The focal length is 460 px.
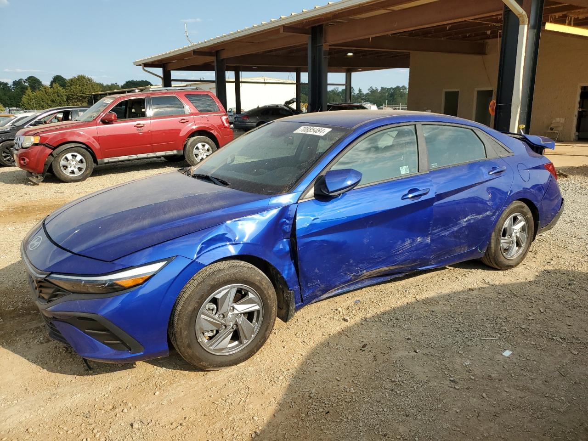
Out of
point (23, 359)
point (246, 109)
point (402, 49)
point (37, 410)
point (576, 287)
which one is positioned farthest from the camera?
point (246, 109)

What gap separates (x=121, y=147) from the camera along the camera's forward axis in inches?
402

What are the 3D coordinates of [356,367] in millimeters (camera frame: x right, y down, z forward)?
(417, 980, 3045)

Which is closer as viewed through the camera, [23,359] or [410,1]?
[23,359]

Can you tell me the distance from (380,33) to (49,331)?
41.8ft

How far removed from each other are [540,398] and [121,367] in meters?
2.66

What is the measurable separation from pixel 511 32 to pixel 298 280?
8797 mm

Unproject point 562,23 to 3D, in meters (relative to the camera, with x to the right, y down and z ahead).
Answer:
(8.61, -6.30, 14.65)

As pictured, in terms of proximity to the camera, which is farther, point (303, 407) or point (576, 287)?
point (576, 287)

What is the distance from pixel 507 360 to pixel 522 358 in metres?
0.12

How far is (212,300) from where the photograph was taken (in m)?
2.87

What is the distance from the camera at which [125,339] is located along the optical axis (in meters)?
2.63

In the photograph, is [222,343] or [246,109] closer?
[222,343]

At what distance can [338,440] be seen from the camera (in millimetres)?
2418

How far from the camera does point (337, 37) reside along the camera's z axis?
14336mm

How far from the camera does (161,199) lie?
3348 mm

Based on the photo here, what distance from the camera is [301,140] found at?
12.6ft

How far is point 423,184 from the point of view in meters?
3.73

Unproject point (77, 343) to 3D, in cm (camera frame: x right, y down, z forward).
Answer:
(-127, 72, 269)

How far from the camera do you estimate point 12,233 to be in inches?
243

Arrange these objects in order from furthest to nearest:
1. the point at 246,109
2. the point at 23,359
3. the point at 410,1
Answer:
the point at 246,109, the point at 410,1, the point at 23,359

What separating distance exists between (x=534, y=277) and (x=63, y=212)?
4.24 meters

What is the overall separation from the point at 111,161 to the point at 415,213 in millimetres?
8368
